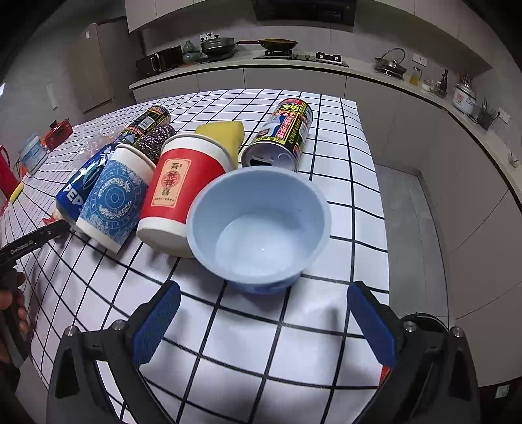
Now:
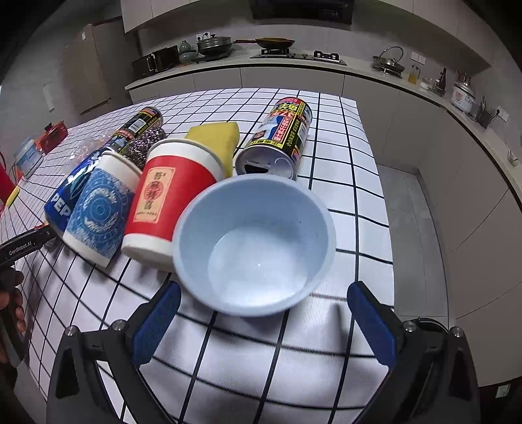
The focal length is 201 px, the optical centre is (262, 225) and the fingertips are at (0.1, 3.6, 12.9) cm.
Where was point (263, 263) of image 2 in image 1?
[266, 247]
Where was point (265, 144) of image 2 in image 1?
[269, 140]
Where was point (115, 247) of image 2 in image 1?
[127, 234]
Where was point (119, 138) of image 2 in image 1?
[129, 134]
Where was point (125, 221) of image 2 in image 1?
[139, 209]
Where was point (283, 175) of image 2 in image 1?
[286, 168]
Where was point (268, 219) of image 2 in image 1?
[272, 208]
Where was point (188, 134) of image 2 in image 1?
[196, 132]
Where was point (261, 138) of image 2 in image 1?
[265, 135]
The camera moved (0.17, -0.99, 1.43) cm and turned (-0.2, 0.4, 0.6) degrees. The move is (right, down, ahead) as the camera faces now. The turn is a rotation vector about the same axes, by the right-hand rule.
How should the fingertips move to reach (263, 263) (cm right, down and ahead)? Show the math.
Match in image 1: (266, 247)
Lens distortion: small
Without the rotation = (266, 247) rotated by (0.2, -0.4, -0.6) degrees = (265, 246)
Parallax in y = 246 - 263 = -17 px
Pixels from centre = 246 - 225 = 21 px
Depth = (focal length × move down - pixels from centre × move ahead) / parallax = (201 × (-0.99) - 21 × 1.43) / (-17) = (-198.99 - 30.03) / (-17) = -229.02 / (-17) = 13.5 cm
Right of the camera = (x - centre x) × depth / focal length = (263 - 262) × 13.5 / 201 = 0.1 cm
Down from the camera = (y - centre y) × depth / focal length = (263 - 225) × 13.5 / 201 = 2.6 cm
Offset = (right, down, depth) - fingertips = (0.1, 2.6, 13.5) - (0.1, 3.6, 12.9) = (0.0, -1.0, 0.6) cm
Would the fingertips close on that exact spot? maybe
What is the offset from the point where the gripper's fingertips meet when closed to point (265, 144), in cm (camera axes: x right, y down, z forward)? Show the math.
Match in image 1: (269, 140)
Lens distortion: small
Without the rotation = (269, 140) rotated by (0.2, -0.4, -0.6) degrees = (267, 139)
Parallax in y = 139 - 144 = -5 px, too small to triangulate
Estimated depth ≈ 14.9 cm
Right of the camera ≈ 0.2 cm
Down from the camera ≈ -6.4 cm
Offset = (right, down, depth) - fingertips = (0.2, -6.4, 14.9) - (0.1, 3.6, 12.9) = (0.1, -10.0, 2.0) cm
Would the fingertips close on that exact spot? no
